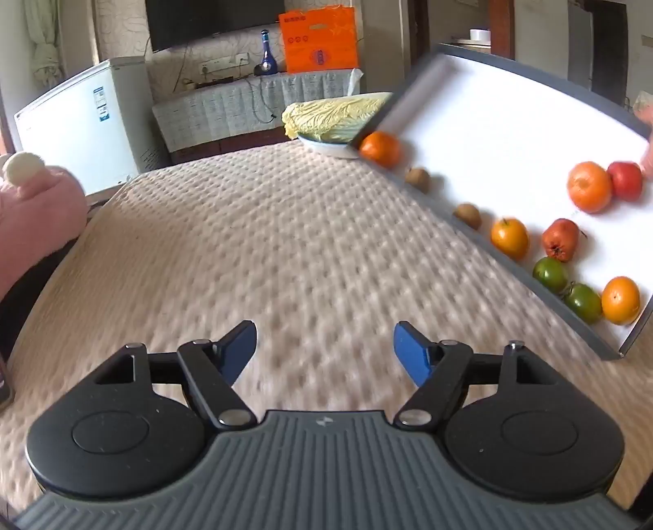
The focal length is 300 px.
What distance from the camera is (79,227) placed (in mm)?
307

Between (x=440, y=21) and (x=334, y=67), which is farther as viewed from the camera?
(x=440, y=21)

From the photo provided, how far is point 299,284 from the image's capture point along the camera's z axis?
0.225 meters

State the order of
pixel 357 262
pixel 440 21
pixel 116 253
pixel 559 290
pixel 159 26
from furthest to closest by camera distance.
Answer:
1. pixel 440 21
2. pixel 159 26
3. pixel 116 253
4. pixel 357 262
5. pixel 559 290

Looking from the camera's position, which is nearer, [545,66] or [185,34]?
[185,34]

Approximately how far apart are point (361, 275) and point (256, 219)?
0.479ft

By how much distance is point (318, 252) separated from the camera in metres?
0.258

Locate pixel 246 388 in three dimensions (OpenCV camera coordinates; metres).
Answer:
(-0.044, 0.074, 0.154)

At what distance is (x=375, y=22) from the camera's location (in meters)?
1.630

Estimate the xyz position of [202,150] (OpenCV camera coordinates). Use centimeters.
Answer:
(-74.0, -63.2, 165.4)

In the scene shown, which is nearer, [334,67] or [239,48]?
[334,67]

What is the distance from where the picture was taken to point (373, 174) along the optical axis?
0.399m

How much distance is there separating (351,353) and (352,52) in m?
1.720

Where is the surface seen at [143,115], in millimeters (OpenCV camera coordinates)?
(-1094, -842, 1457)

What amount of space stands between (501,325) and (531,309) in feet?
0.107

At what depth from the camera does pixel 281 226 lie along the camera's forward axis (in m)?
0.301

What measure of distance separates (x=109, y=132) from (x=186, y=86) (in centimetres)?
72.4

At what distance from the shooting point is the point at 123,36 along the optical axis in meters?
1.384

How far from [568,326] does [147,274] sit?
13.70 inches

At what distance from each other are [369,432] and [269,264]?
20.6cm

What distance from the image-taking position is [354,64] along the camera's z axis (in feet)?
4.797

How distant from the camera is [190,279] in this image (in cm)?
24.0

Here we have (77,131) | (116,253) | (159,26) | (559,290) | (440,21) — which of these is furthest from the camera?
(440,21)
